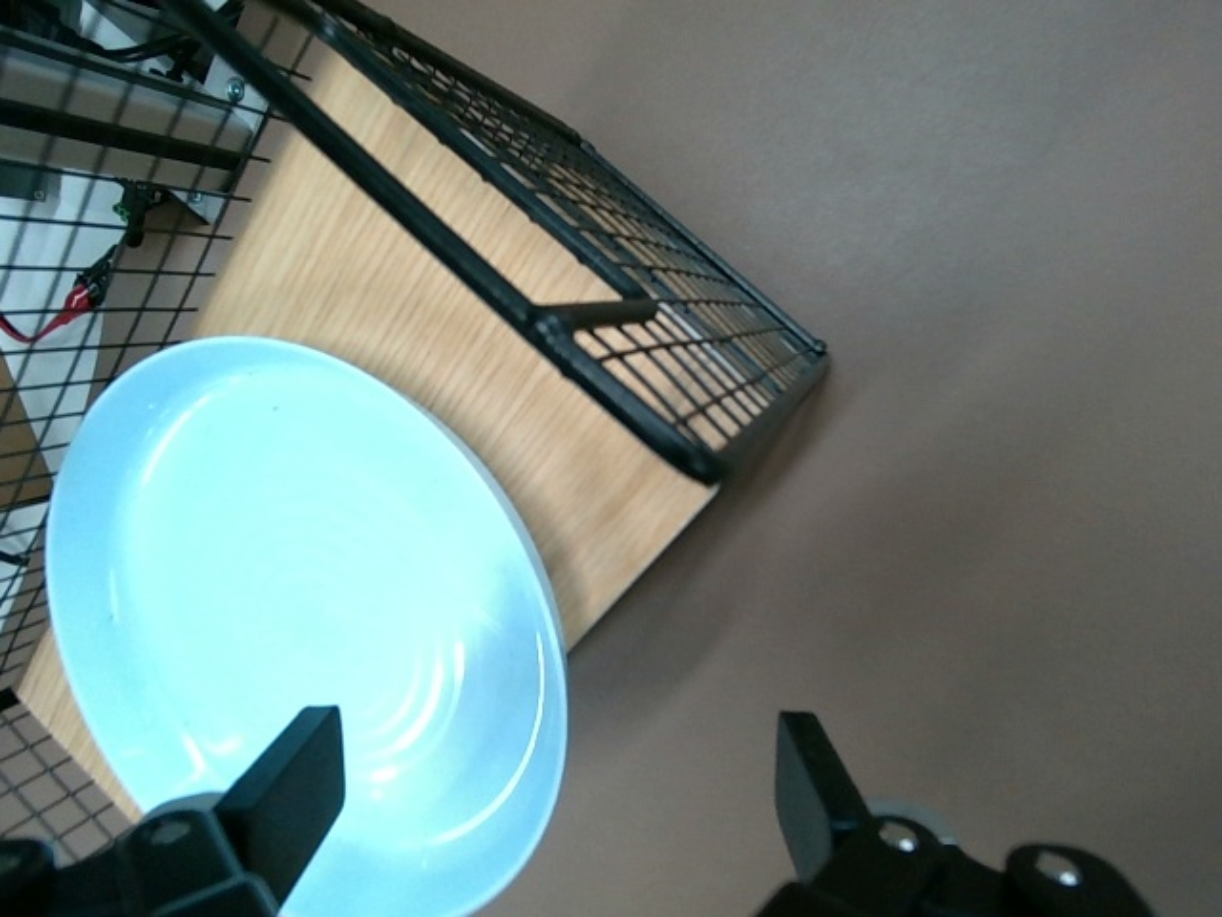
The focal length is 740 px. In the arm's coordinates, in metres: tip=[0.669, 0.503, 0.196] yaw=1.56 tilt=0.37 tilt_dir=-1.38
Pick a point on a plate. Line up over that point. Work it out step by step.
Plate: pixel (277, 543)
Spot straight below the gripper: (740, 509)
Gap right in the picture ≈ -0.114 m
Gap up in the picture ≈ 0.023 m, after correcting for the viewing angle (in raw pixels, the point is below the landing spot)
Picture right, in the arm's axes = (cos(yaw), sin(yaw)) = (cos(1.56), sin(1.56)) = (0.011, 1.000)
Picture up, in the arm's axes = (-sin(yaw), cos(yaw)) = (-1.000, 0.011)
Move = gap right · picture right + gap up · picture up = -0.114 · (0.011, 1.000) + 0.023 · (-1.000, 0.011) = (-0.024, -0.114) m
Goal = tip + move = (0.669, 0.503) + (-0.024, -0.114) = (0.645, 0.389) m
Distance to move = √((-0.024)² + (-0.114)²) = 0.116 m
Already lined up (within 0.02 m)? 0.116 ≥ 0.02, so no
